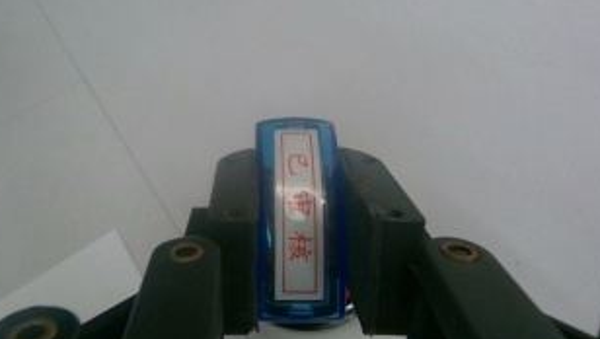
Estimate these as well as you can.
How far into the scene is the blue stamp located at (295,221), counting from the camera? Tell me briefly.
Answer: I'd say 8.6 centimeters.
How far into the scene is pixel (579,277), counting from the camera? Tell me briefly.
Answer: I'd say 17.9 centimeters.
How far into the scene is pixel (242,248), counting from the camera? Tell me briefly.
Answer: I'd say 7.5 centimeters.
